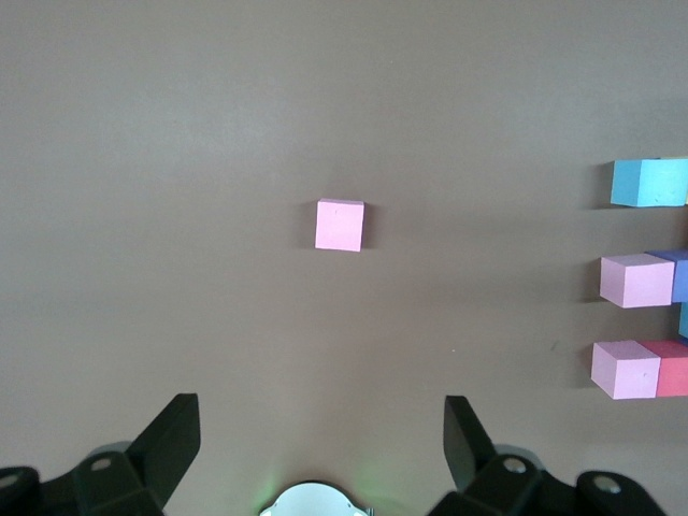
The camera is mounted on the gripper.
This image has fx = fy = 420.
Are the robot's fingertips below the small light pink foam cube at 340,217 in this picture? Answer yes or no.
Yes

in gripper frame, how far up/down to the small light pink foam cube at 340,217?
Up: 8.7 centimeters

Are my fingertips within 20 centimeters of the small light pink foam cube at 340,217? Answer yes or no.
No

